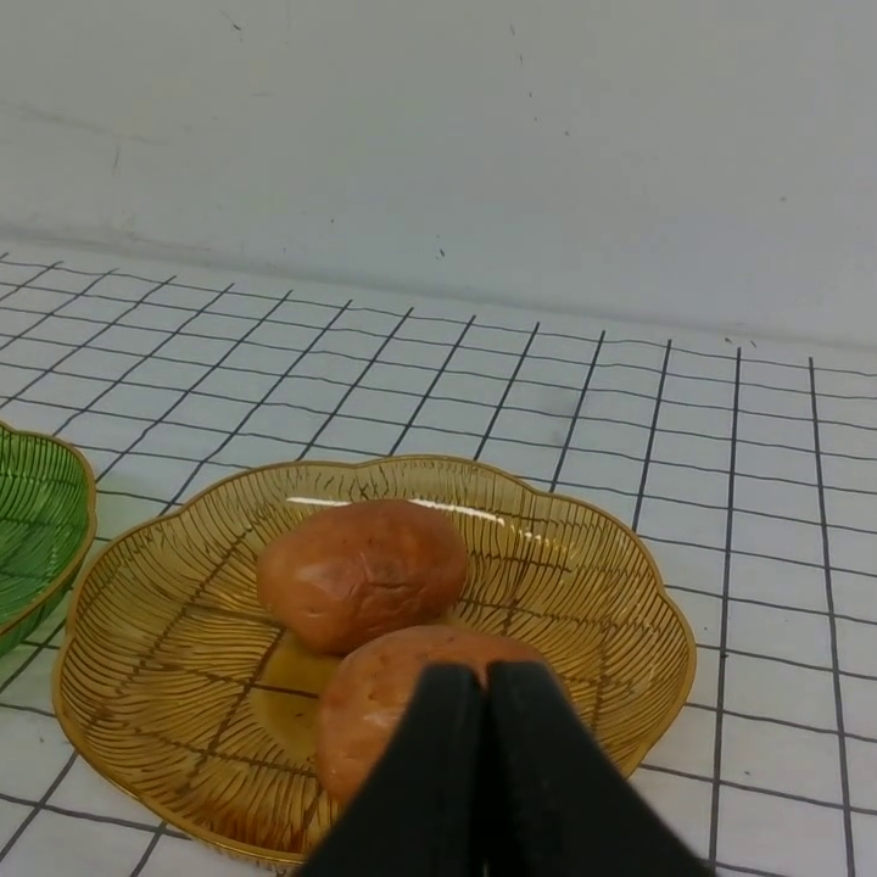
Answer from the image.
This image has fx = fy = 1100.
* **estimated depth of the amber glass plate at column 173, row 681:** 47.0cm
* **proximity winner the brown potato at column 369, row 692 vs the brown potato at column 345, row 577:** the brown potato at column 369, row 692
